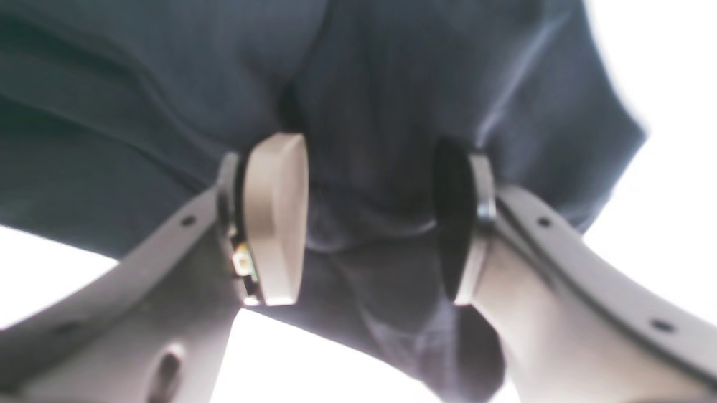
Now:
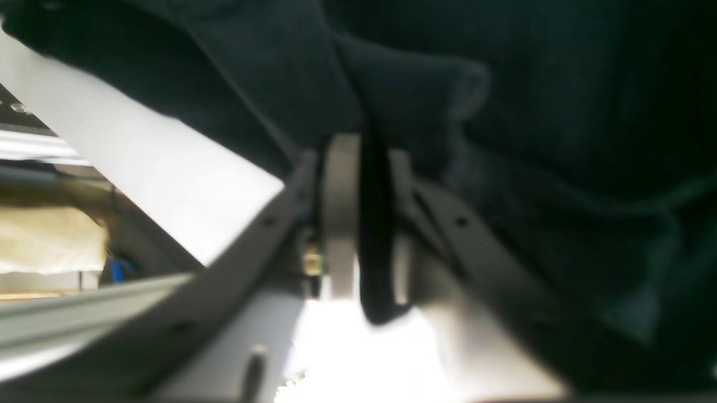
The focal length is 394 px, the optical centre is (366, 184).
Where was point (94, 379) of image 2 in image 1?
on the gripper
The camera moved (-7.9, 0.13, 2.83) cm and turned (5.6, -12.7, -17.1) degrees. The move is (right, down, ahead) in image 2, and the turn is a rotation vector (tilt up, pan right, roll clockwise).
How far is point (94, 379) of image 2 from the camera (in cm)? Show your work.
In image 1: it moves with the camera, so can't triangulate
Depth by eye ≈ 4.6 cm
